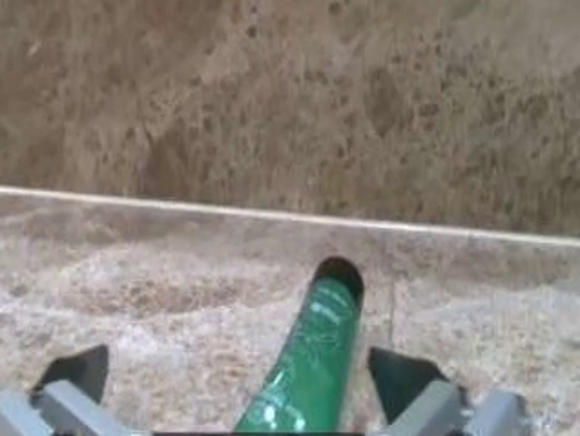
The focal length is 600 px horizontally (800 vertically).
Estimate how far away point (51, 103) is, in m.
0.372
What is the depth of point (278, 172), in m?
0.357
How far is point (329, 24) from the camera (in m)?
0.332
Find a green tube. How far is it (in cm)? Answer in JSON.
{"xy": [310, 349], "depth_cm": 22.5}
